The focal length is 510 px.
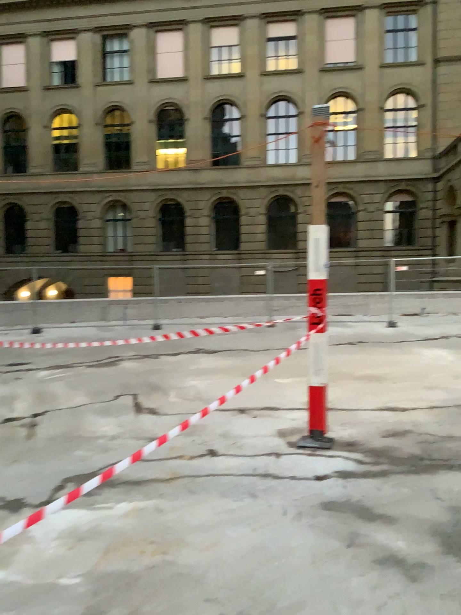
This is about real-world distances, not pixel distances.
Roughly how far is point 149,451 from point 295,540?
1949 millimetres

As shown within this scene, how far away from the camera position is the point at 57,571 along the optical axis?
9.02ft

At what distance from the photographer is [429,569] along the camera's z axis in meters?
2.63

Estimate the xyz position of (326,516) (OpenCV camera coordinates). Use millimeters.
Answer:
(614, 1365, 3230)

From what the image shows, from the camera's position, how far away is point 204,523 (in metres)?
3.21

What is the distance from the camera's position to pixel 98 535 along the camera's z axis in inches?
123

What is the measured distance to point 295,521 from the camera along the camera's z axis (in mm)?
3184

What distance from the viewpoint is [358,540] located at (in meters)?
2.92

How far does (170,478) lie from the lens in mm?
3975

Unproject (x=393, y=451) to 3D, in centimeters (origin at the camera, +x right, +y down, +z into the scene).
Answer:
(141, 129, 438)

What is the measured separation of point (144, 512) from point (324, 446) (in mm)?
1789

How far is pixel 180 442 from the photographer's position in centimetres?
477

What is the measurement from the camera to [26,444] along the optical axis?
15.5 feet

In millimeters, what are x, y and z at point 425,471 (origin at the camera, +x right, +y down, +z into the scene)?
(1507, 1311, 3936)
